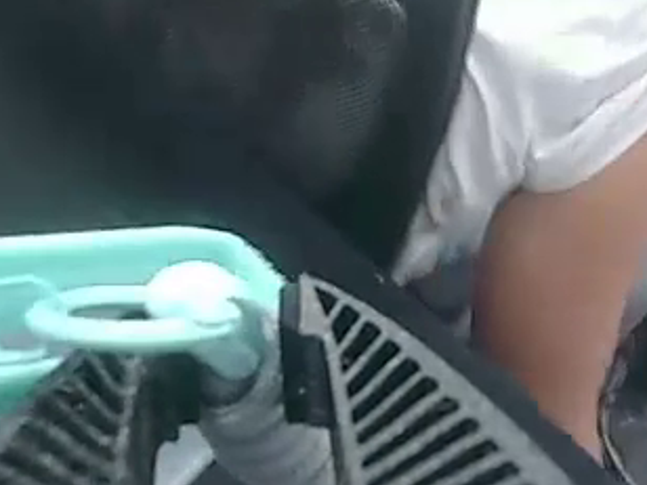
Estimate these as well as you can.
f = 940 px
<question>distance camera pixel (381, 376)
Answer in a sentence.</question>
<answer>The camera is separated from pixel (381, 376) by 11.1 cm.</answer>
<question>distance camera pixel (267, 181)
Answer in a sentence.</question>
<answer>The camera is separated from pixel (267, 181) by 48.5 cm.</answer>
<question>distance camera pixel (34, 133)
Answer in a sentence.</question>
<answer>The camera is separated from pixel (34, 133) by 43.9 cm.</answer>
<question>distance camera pixel (171, 330)
Answer in a sentence.</question>
<answer>The camera is separated from pixel (171, 330) by 11.9 cm.</answer>
<question>distance camera pixel (225, 139)
Answer in a sentence.</question>
<answer>The camera is separated from pixel (225, 139) by 49.4 cm.</answer>
<question>distance camera pixel (345, 309)
Answer in a sentence.</question>
<answer>The camera is separated from pixel (345, 309) by 13.0 cm.</answer>
<question>How far back from the lens is pixel (196, 215)? Answer in a sentence.</question>
<answer>From the viewpoint of this photo, pixel (196, 215) is 44.5 cm away.</answer>
